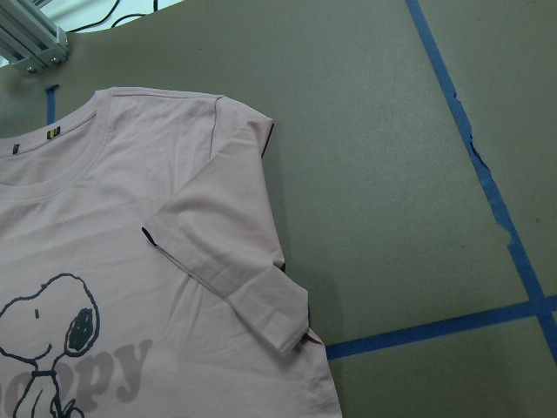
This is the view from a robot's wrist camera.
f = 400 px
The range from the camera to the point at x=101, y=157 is 41.4 centimetres.
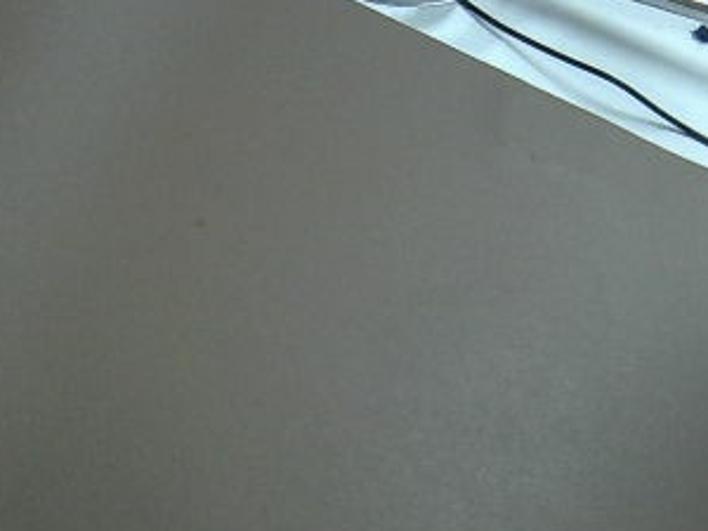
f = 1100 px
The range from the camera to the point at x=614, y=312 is 34.7 centimetres.
